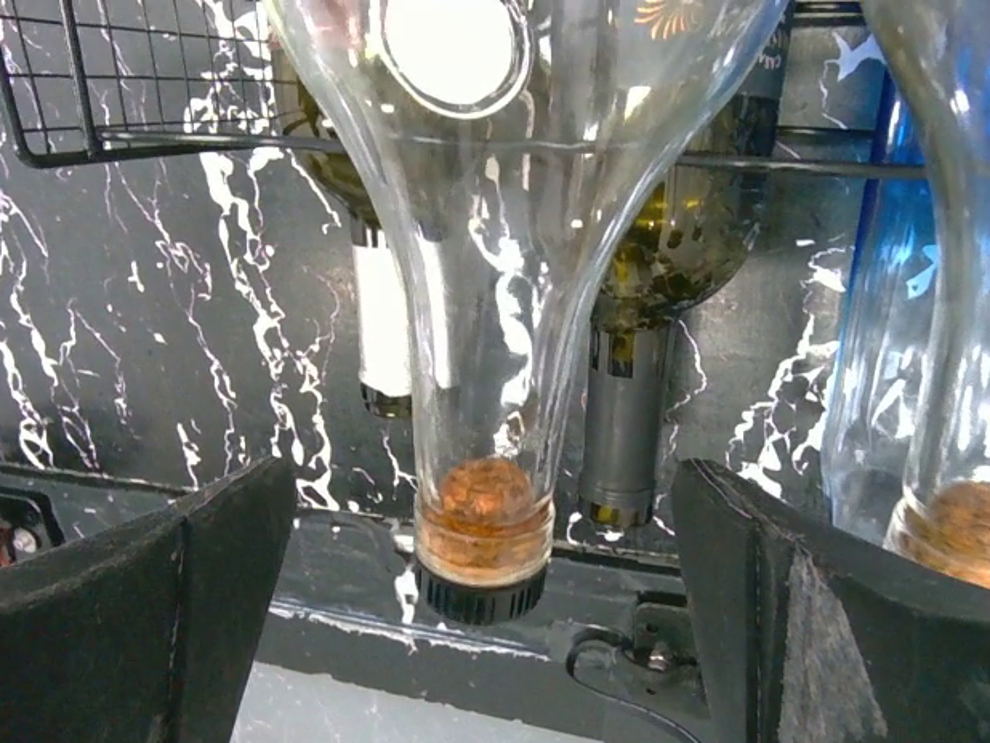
Tell me whether the wine bottle at (681, 252) is left or right of the end effector.
Answer: right
Should you shift left or right to be lined up with the wine rack at (135, 79)?
Answer: left
How far in front of the end effector tip, along its axis, is the wine bottle at (681, 252) (metres)? Leave out the unit.
Answer: 0.078
